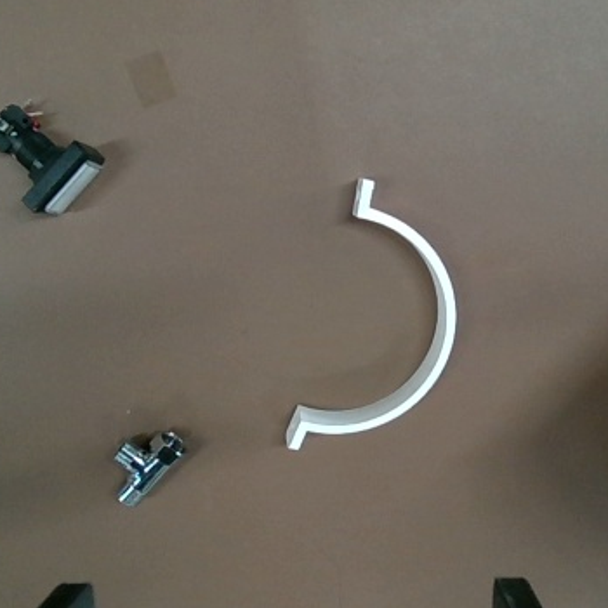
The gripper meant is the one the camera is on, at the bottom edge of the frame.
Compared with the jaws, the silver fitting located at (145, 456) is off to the left.
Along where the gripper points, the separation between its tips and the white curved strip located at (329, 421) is 31.4 centimeters.
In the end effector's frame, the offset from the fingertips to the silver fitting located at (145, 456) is 12.5 centimeters left, 4.3 centimeters down and 29.7 centimeters forward.
